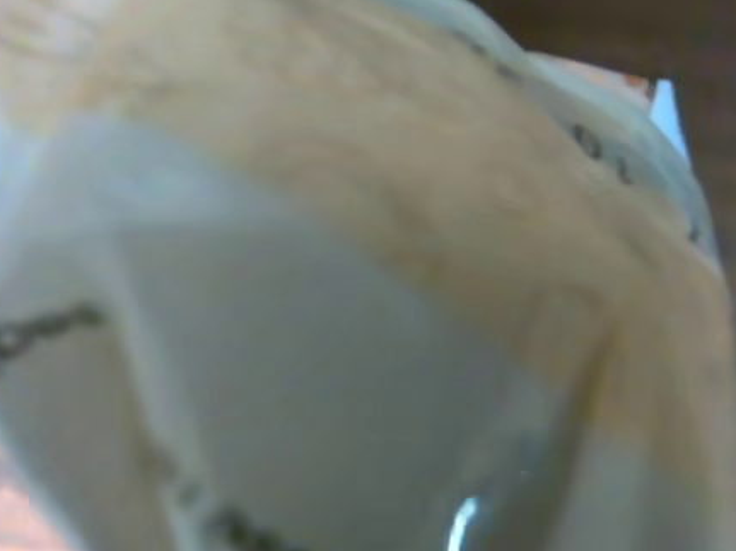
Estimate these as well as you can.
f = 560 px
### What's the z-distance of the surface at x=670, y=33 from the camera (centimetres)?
8.0 cm

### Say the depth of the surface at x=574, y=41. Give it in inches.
3.2 in

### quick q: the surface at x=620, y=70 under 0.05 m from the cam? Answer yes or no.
no

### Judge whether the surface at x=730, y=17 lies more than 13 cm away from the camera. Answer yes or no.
no

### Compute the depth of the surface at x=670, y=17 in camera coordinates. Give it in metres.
0.079 m

